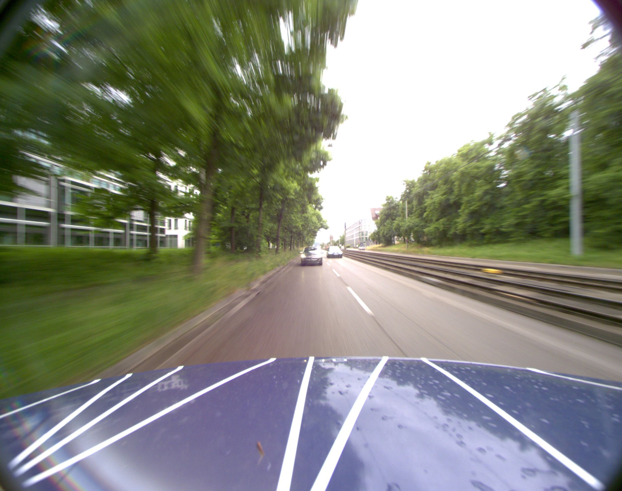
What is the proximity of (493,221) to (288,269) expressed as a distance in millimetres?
24883

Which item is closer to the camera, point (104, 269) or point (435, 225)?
point (104, 269)

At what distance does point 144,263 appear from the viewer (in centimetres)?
1334

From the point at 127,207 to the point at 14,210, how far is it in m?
14.0

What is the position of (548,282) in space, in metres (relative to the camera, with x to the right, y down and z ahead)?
(8.87, 1.30, 8.20)

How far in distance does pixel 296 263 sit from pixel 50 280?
15.4 metres

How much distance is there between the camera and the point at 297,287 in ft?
28.5

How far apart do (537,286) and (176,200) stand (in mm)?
23157

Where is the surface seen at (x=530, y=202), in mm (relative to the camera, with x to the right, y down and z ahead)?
(22091, -4546, 22099)

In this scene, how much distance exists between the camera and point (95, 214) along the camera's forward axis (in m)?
14.4

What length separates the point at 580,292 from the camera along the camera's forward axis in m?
6.74

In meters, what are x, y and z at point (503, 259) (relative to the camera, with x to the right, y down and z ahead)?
(18.25, 1.09, 20.86)

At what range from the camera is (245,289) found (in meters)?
7.71

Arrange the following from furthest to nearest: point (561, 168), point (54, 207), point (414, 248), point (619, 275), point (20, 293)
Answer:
point (414, 248), point (54, 207), point (561, 168), point (619, 275), point (20, 293)

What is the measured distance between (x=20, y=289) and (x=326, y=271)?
11.8 meters

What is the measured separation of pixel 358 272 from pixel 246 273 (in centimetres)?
709

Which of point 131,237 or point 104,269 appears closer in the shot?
point 104,269

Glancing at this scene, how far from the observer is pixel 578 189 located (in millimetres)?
16444

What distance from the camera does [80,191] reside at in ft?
80.9

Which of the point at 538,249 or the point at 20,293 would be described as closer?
the point at 20,293

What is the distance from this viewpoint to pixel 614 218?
1535 centimetres

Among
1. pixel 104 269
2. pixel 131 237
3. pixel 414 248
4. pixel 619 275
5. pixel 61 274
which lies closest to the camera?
pixel 61 274

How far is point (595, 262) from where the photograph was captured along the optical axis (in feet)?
46.3
